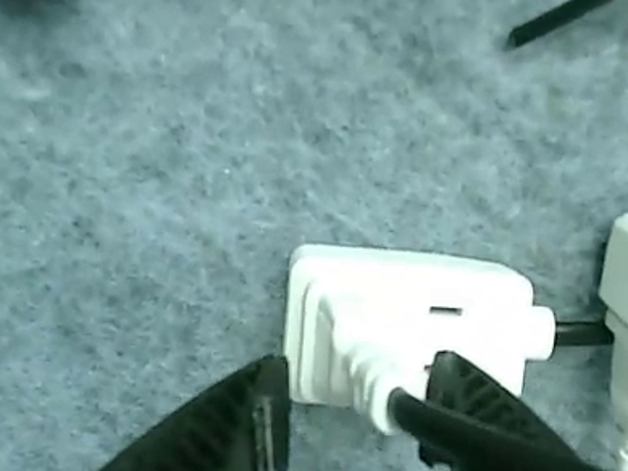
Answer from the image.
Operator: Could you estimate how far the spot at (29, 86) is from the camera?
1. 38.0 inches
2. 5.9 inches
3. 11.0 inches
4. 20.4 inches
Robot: 2.
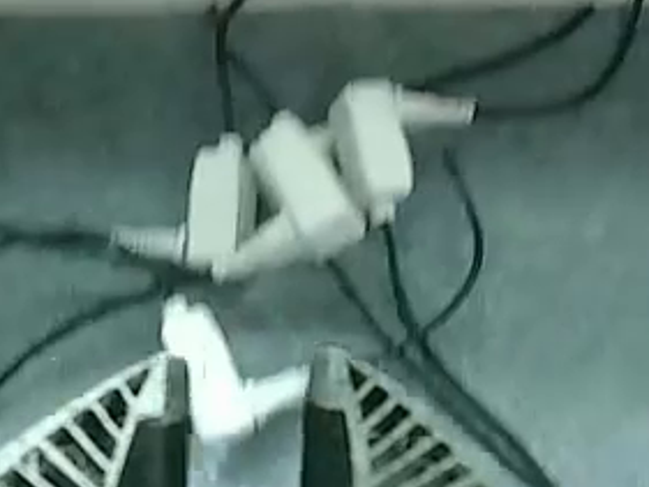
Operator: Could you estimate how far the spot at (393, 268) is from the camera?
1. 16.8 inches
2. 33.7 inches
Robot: 1.
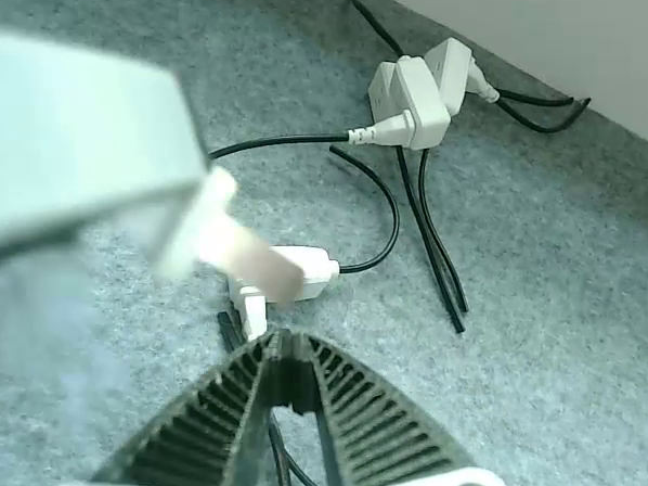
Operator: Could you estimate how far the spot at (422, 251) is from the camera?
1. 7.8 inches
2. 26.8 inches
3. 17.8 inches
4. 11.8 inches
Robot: 4.
